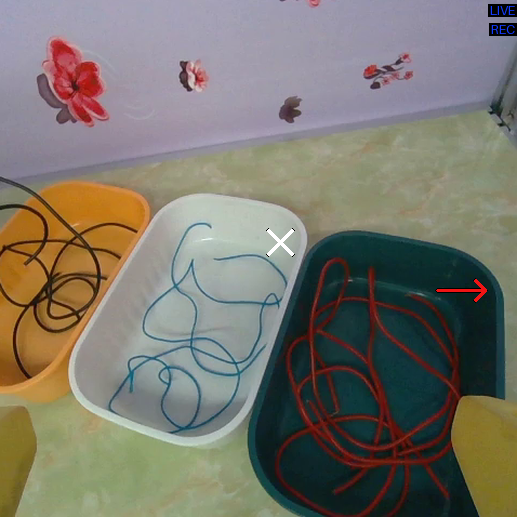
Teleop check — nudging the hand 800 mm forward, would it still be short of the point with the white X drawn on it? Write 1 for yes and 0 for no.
0
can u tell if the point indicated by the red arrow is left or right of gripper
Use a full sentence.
Relative to the gripper, the point indicated by the red arrow is on the right.
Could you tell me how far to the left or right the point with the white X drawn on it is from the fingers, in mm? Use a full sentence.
To line the gripper up with the point with the white X drawn on it, it needs to move 47 mm to the right.
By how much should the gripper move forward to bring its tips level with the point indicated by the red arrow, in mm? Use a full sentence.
In the pointing direction, the distance still to close between the jaws and the point indicated by the red arrow is 238 mm.
